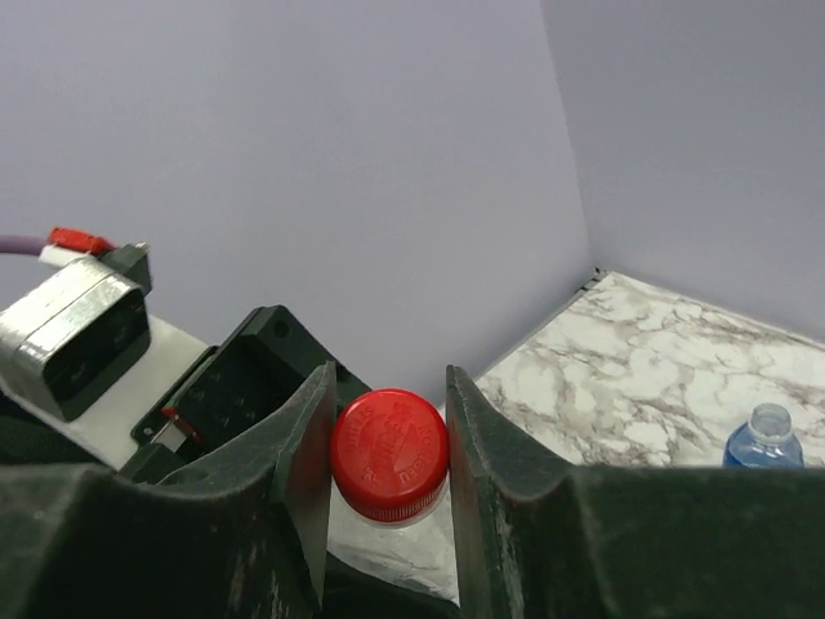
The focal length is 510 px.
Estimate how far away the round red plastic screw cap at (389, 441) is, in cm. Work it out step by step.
True size: about 3.3 cm
Edges: (389, 388), (389, 525)
Size in pixels = 525 - 388 = 137 px
Distance = focal length * true size / size in pixels = 510 * 3.3 / 137 = 12.3 cm
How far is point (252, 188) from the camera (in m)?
0.583
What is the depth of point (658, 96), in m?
0.662
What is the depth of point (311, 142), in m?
0.601
